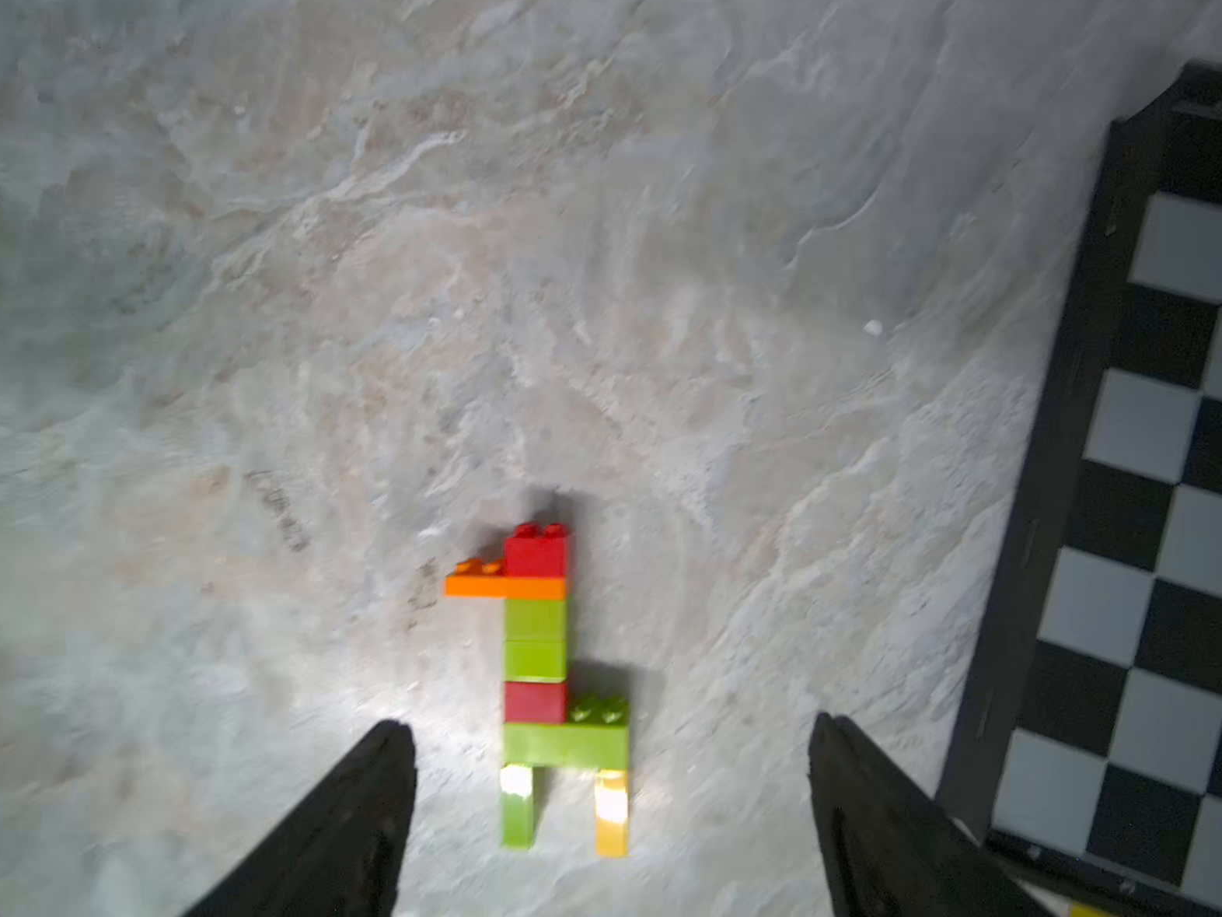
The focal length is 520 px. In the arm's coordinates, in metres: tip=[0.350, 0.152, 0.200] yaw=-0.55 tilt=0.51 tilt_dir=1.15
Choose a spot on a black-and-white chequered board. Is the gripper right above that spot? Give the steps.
Black-and-white chequered board: at (1213, 437)
Where the gripper would land: (629, 559)
Error right in the picture: about 0.267 m
Error up in the picture: about 0.064 m
Picture right, in the arm's axes = (cos(yaw), sin(yaw)) = (cos(-0.55), sin(-0.55)) = (0.853, -0.523)
Picture up, in the arm's axes = (-sin(yaw), cos(yaw)) = (0.523, 0.853)
Move = error right * picture right + error up * picture up = 0.267 * (0.853, -0.523) + 0.064 * (0.523, 0.853) = (0.261, -0.085) m
Goal = tip + move = (0.350, 0.152) + (0.261, -0.085) = (0.611, 0.067) m
Distance to move = sqrt(0.261^2 + (-0.085)^2) = 0.274 m
Lined up (within 0.02 m)? 0.274 >= 0.02, so no
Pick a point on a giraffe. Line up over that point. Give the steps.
Giraffe: at (537, 654)
Where the gripper would land: (629, 559)
Error right in the picture: about -0.046 m
Error up in the picture: about -0.041 m
Picture right, in the arm's axes = (cos(yaw), sin(yaw)) = (cos(-0.55), sin(-0.55)) = (0.853, -0.523)
Picture up, in the arm's axes = (-sin(yaw), cos(yaw)) = (0.523, 0.853)
Move = error right * picture right + error up * picture up = -0.046 * (0.853, -0.523) + (-0.041) * (0.523, 0.853) = (-0.061, -0.011) m
Goal = tip + move = (0.350, 0.152) + (-0.061, -0.011) = (0.289, 0.141) m
Distance to move = sqrt((-0.061)^2 + (-0.011)^2) = 0.062 m
Already lined up (within 0.02 m)? 0.062 >= 0.02, so no
